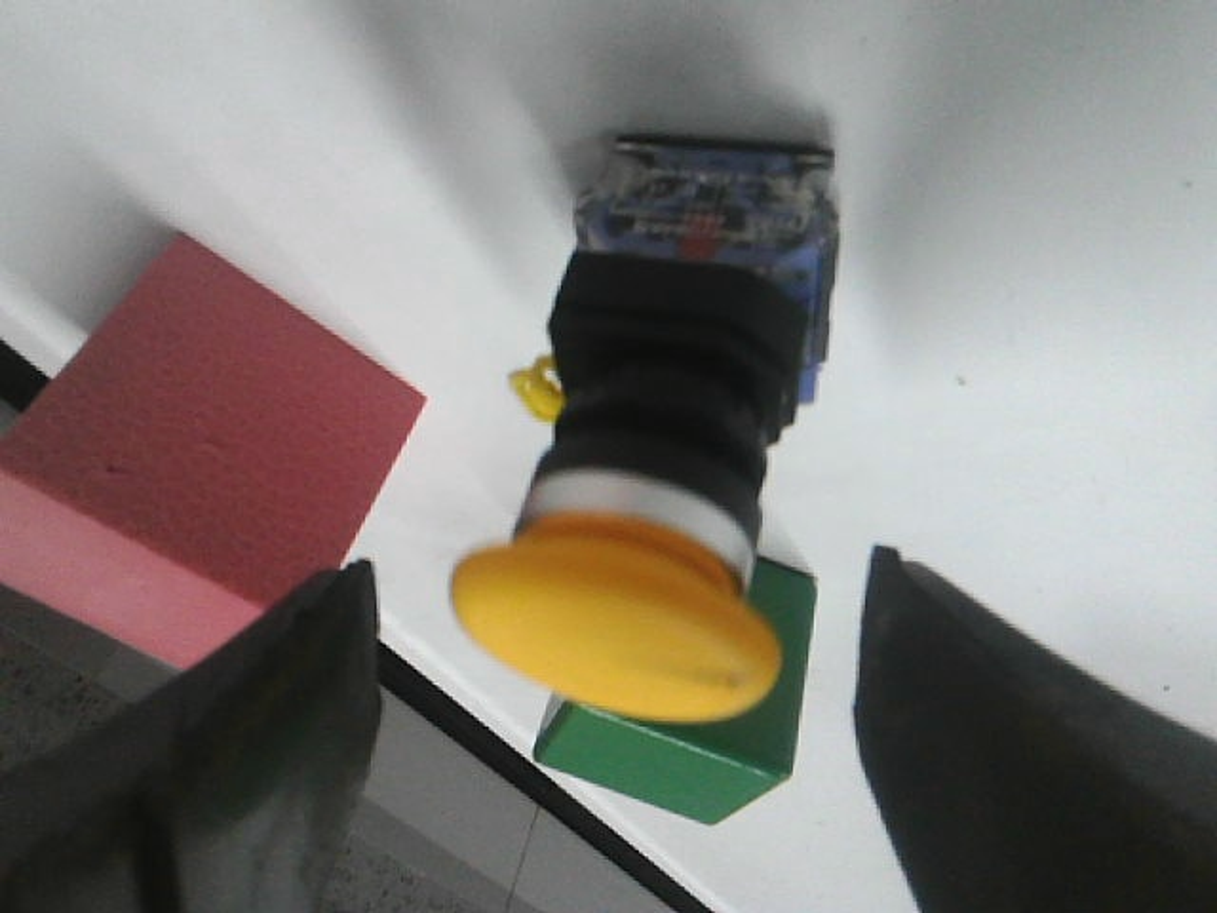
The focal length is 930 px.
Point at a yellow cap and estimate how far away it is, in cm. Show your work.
Position in the image: (605, 607)
Edges: (457, 567), (781, 659)
Span in the image = √((781 − 457)² + (659 − 567)²) = 337 px
Real span ≈ 3.4 cm
Distance from the camera = focal length × real span ÷ span in the image = 930 × 3.4 ÷ 337 = 9.4 cm
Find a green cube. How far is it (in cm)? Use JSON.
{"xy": [698, 771], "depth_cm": 20.2}
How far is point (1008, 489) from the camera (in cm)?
17.7
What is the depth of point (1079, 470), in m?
0.168
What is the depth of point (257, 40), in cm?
14.6
